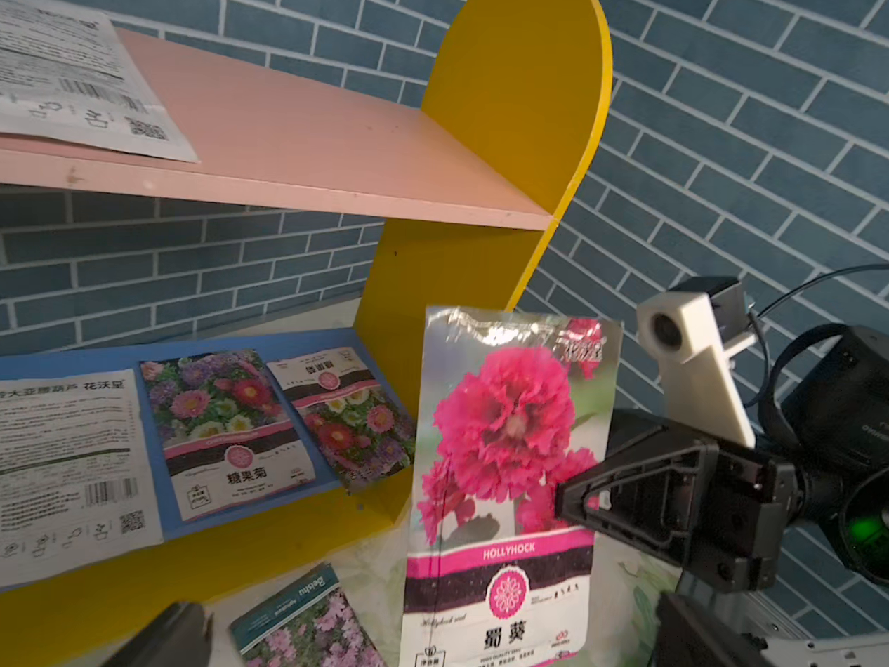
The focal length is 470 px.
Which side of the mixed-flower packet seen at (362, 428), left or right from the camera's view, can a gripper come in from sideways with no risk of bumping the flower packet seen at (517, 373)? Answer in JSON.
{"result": "left"}
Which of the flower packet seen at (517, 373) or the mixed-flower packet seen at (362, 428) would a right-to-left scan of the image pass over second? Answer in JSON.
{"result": "the mixed-flower packet"}
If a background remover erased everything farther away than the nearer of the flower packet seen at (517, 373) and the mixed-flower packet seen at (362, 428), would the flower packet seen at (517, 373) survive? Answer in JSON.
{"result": "yes"}
